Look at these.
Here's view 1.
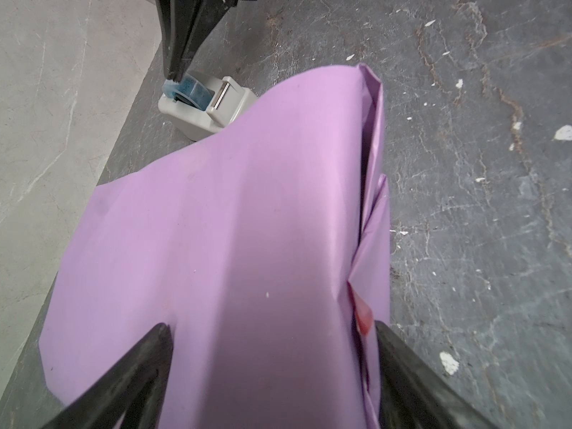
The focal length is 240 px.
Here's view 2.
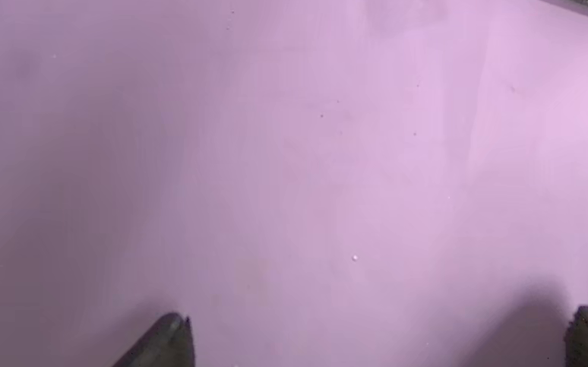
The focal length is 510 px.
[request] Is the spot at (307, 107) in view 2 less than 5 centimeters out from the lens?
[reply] no
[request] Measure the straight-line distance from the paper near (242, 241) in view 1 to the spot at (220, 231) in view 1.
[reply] about 1.5 centimeters
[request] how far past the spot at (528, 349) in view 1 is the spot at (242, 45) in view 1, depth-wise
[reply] about 20.0 centimeters
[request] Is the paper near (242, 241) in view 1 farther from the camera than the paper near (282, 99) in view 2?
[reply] no
